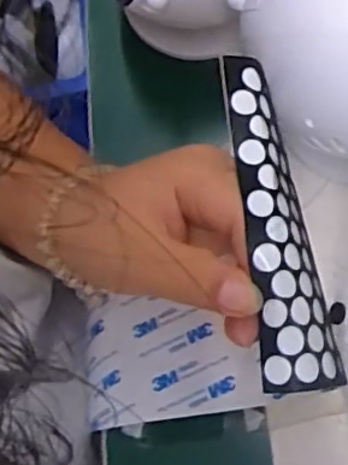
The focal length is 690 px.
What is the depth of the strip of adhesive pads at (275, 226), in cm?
24.6
